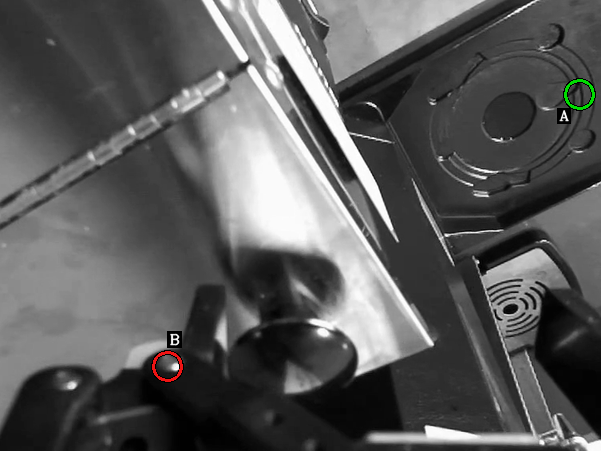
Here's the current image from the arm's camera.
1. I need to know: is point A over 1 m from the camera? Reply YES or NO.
NO
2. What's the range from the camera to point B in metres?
That's 0.112 m.
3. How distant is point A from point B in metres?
0.580 m
